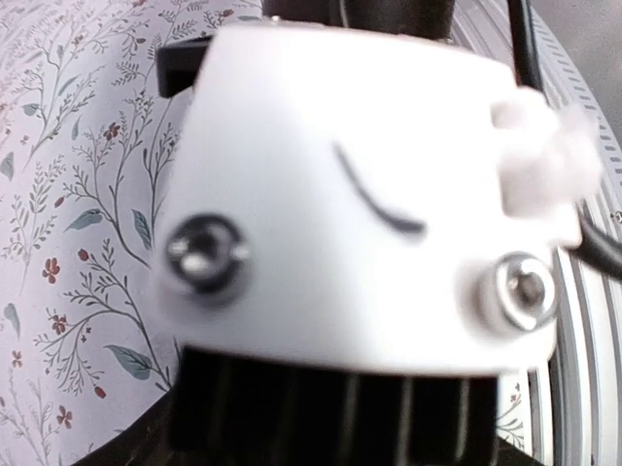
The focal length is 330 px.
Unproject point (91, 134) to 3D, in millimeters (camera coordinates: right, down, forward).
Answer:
(-159, -69, 201)

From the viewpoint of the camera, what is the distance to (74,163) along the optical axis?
0.635 feet

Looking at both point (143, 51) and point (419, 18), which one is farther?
point (143, 51)

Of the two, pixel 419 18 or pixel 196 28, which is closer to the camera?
pixel 419 18

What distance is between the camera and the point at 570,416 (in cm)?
14.1

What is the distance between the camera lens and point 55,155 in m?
0.196

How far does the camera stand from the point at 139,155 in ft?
0.634

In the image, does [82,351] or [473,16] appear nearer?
[82,351]

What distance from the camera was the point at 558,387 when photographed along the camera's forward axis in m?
0.154

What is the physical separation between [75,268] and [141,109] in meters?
0.119

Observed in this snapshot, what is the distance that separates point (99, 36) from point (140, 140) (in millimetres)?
165

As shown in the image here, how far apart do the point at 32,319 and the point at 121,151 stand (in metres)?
0.128

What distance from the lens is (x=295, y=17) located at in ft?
0.235

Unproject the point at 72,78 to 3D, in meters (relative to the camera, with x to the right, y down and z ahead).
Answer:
(-0.212, -0.135, 0.224)

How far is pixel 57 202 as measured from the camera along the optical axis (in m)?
0.183

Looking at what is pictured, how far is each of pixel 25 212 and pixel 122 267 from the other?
10.7 centimetres

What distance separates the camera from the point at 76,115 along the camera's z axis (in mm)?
209

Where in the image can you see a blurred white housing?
(360,215)
